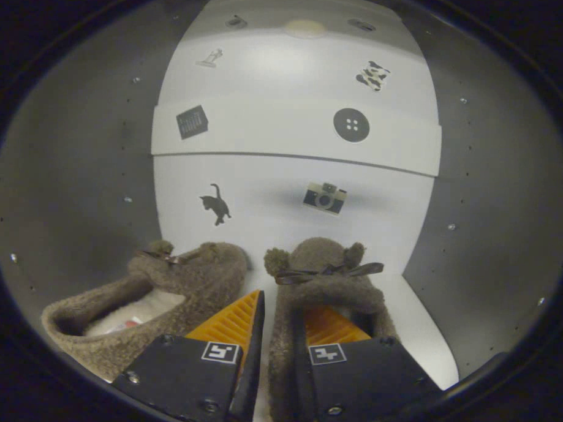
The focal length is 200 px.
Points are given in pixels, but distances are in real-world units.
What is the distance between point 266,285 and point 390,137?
23.4 cm

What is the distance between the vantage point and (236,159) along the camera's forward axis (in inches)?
7.99

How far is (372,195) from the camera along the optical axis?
0.199 m

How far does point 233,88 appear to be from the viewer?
0.585 ft

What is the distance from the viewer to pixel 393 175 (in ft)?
0.622

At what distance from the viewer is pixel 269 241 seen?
22.9 centimetres

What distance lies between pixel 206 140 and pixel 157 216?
0.133m

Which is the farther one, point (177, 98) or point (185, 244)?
point (185, 244)

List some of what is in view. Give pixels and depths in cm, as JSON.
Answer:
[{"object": "cabinet back wall", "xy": [274, 193], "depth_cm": 21.0}]

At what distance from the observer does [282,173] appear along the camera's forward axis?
0.664 feet

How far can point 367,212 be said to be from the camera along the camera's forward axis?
0.674ft

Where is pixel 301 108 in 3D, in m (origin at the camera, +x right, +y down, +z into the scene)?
(0.020, -0.121, 0.181)

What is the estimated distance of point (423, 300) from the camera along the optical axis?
0.549 ft

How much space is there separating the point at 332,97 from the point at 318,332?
0.230 metres

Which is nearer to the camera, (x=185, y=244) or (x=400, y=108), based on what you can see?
(x=400, y=108)

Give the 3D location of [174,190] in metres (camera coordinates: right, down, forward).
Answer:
(-0.131, -0.031, 0.221)

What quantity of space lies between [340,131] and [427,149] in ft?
0.353
